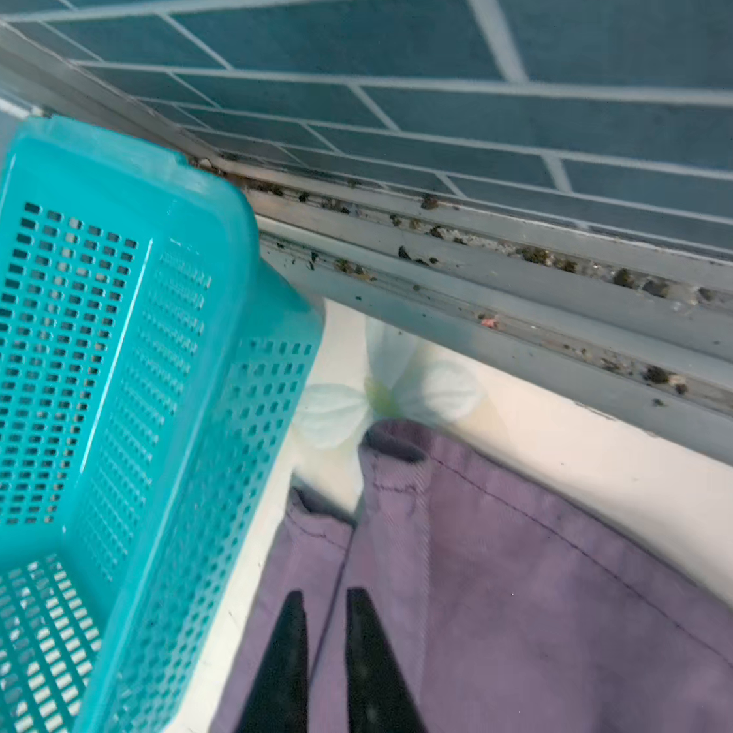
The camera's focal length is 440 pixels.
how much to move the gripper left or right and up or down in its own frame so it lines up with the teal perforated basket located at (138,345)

Shift 15.0 cm to the left and 7.1 cm down.

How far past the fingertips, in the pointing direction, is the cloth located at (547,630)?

About 5.3 cm along the axis.

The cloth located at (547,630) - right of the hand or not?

Yep

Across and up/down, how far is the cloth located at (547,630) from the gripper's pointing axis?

The sideways and vertical offset from the gripper's axis to the cloth located at (547,630) is 9.5 cm to the right and 8.9 cm down.

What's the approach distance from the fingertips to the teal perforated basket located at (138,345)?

Roughly 26.7 cm ahead of the tips.

